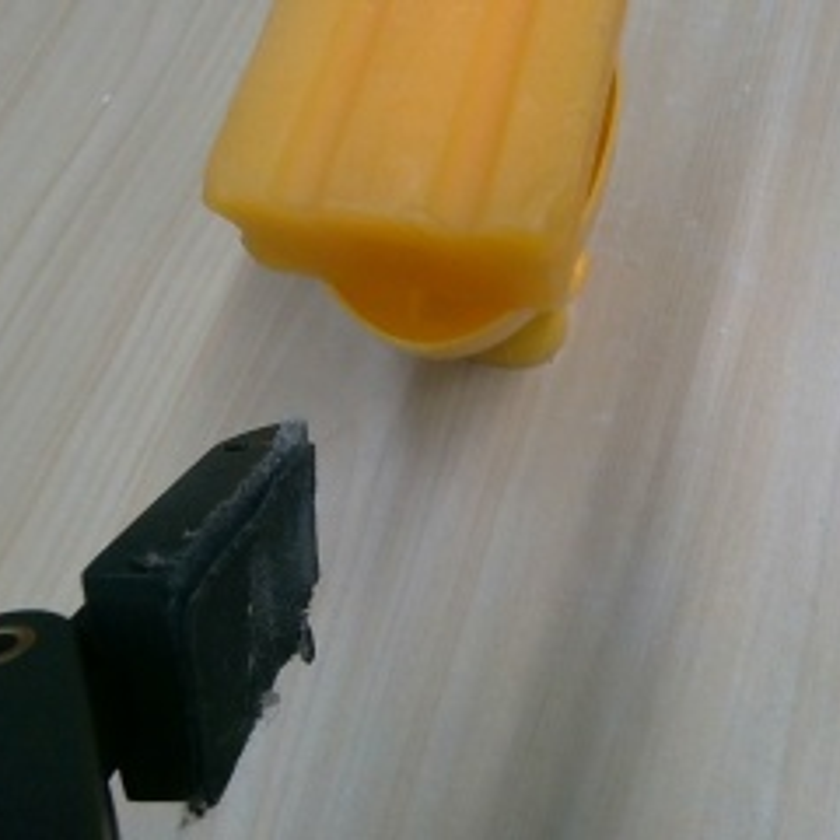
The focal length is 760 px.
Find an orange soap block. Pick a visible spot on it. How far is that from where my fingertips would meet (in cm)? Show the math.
Where the fingertips would meet: pixel (586, 470), depth ≈ 11.4 cm
Orange soap block: pixel (411, 162), depth ≈ 13.9 cm
Ahead = object depth − fingertip depth = 13.9 − 11.4 = 2.5 cm
Right of the fingertips ≈ -3.0 cm
Down from the fingertips ≈ -5.5 cm
Distance = √(ahead² + right² + down²) = √(2.5² + (-3.0)² + (-5.5)²) = 6.7 cm
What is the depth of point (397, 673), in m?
0.193
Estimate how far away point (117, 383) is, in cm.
22.9
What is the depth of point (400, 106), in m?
0.143
